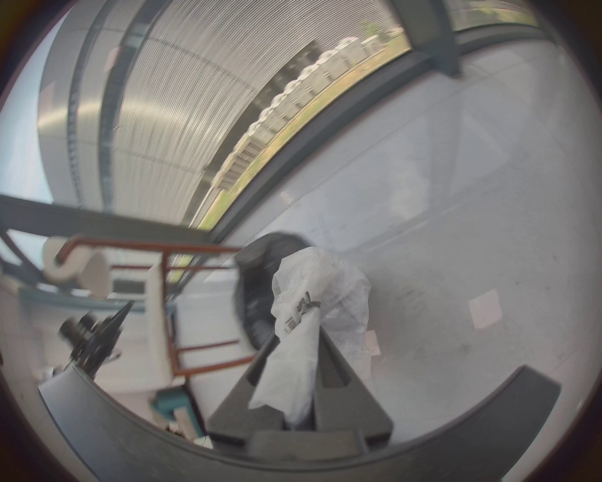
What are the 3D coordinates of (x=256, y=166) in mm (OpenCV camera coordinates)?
(-190, -337, 672)

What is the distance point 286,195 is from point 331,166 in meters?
0.21

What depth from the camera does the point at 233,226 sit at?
0.88 m

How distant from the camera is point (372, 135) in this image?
42.2cm

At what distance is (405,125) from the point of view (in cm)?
35.6

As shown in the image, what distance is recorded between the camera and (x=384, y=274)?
376 mm

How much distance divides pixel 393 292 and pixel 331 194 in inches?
13.19

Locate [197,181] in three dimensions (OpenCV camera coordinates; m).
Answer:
(-0.511, -0.304, 0.703)

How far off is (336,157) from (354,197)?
0.540 ft

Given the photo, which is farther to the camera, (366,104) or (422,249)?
(366,104)

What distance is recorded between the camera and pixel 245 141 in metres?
0.55

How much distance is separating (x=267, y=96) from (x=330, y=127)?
0.23 metres

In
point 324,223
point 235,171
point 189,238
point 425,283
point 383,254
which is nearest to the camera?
point 425,283

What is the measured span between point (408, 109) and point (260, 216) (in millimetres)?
696

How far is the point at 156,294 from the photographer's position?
0.35 meters

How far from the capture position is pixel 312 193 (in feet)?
1.81

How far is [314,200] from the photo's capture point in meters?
0.54

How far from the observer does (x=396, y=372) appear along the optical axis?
309mm

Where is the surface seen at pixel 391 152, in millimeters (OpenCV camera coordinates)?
(258, -249, 384)

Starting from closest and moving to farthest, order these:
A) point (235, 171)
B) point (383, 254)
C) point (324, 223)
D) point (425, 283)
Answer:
point (425, 283)
point (383, 254)
point (324, 223)
point (235, 171)

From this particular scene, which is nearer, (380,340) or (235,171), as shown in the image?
(380,340)

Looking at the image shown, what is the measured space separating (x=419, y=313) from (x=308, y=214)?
43.4 centimetres
